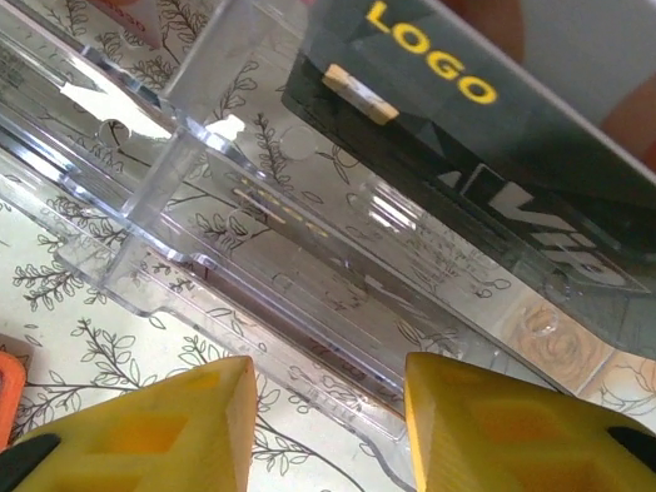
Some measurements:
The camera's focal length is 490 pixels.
Someone directly behind the camera, looking where it looks, wants to face the orange card holder at pixel (9,387). Should they turn right or left?
[1] left
[2] right

1

Which half of the photo should I crop off to remove the black card at pixel (458,142), left or right?
[1] right
[2] left

1

